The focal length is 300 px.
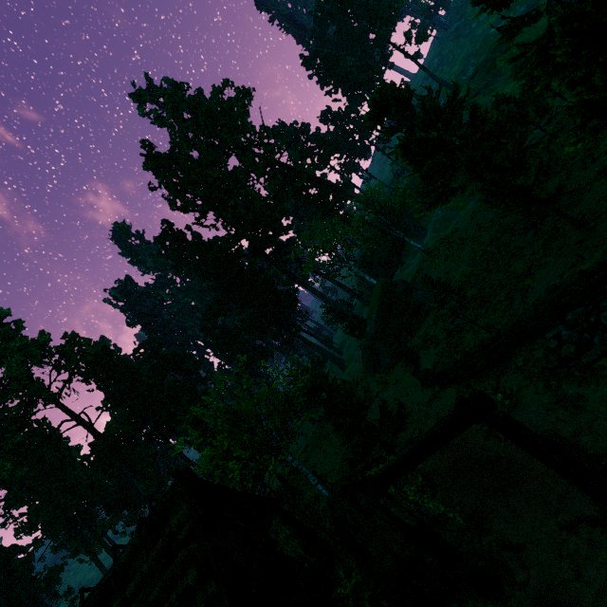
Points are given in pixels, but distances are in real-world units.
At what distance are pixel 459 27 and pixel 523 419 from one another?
311ft

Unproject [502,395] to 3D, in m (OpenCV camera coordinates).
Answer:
(7.10, 3.27, 10.85)

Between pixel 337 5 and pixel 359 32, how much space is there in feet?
23.9

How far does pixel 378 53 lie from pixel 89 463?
9007 cm

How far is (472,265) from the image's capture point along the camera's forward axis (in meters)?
24.3

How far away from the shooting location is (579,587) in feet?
18.6

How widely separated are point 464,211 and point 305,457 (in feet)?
114

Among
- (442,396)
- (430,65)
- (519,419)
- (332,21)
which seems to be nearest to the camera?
(519,419)

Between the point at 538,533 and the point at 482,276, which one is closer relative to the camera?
the point at 538,533

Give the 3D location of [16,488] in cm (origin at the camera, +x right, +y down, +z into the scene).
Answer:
(-3840, 2482, 4062)

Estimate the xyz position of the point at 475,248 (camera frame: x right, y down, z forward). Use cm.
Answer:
(1438, -464, 2536)

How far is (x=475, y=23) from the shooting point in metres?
65.6

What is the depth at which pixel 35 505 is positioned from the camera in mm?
43750

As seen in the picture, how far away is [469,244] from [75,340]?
50025 mm

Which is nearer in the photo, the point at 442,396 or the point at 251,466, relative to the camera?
the point at 442,396

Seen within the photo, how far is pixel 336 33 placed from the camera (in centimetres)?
6328

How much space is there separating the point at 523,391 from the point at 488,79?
61165mm

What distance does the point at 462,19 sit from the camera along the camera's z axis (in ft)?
231

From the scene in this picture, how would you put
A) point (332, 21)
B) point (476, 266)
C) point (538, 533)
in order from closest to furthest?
point (538, 533) < point (476, 266) < point (332, 21)

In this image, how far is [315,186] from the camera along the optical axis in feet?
182

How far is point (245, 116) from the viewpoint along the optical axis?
44.4 m

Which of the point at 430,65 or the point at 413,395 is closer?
the point at 413,395

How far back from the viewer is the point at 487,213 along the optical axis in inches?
1073
